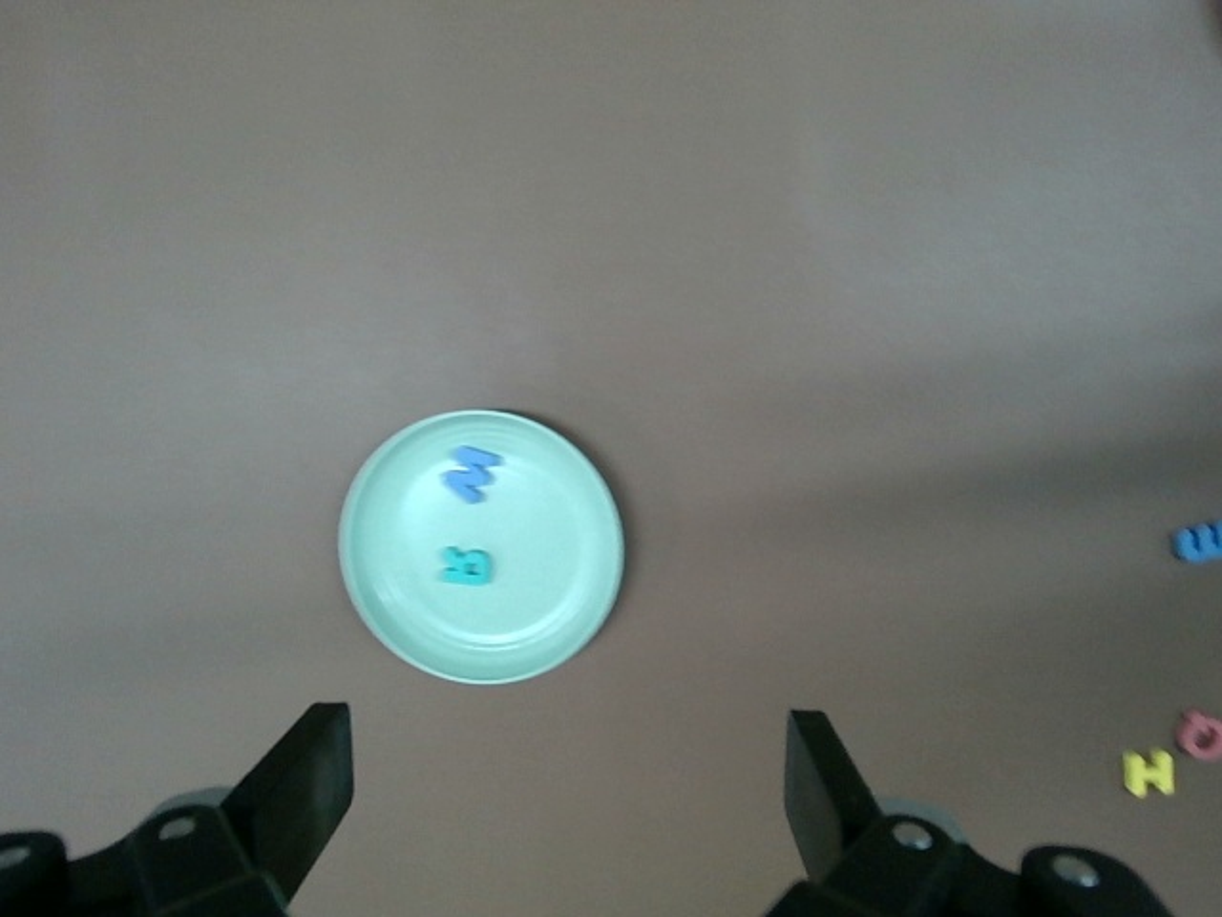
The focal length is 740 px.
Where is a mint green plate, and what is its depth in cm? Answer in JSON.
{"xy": [482, 533], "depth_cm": 54.4}
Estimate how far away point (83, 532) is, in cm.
55.8
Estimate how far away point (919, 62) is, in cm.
50.4
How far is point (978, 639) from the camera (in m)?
0.55
